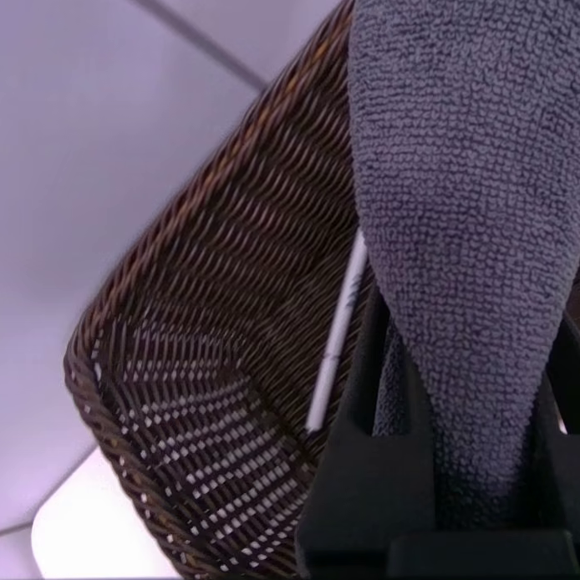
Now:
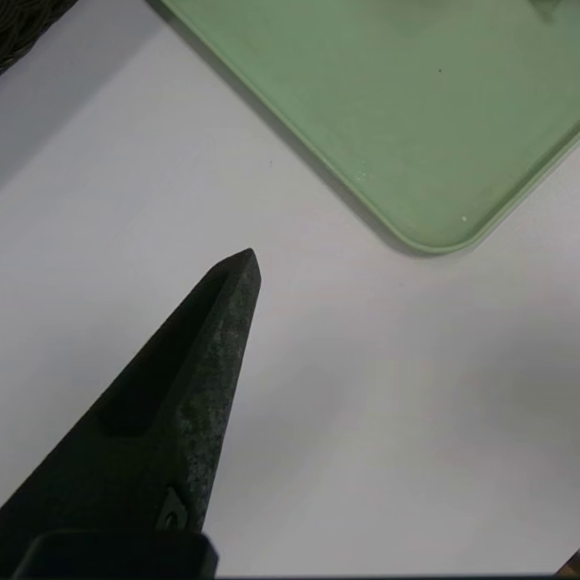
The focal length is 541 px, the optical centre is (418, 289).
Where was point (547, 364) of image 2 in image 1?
out of view
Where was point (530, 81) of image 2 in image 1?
out of view
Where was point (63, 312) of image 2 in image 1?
out of view
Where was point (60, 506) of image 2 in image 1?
on the gripper
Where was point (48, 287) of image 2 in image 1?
out of view
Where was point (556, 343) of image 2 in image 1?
out of view
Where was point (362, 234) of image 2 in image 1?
out of view
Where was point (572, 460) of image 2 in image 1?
out of view
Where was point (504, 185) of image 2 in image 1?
out of view
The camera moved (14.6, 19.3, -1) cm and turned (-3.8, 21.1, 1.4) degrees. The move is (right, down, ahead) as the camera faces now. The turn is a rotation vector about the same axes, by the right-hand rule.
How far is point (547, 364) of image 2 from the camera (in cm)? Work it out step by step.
Same point in image 1: out of view, so can't triangulate
Depth ≈ 31.1 cm
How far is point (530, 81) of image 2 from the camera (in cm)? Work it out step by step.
Same point in image 1: out of view, so can't triangulate
Depth ≈ 31.8 cm
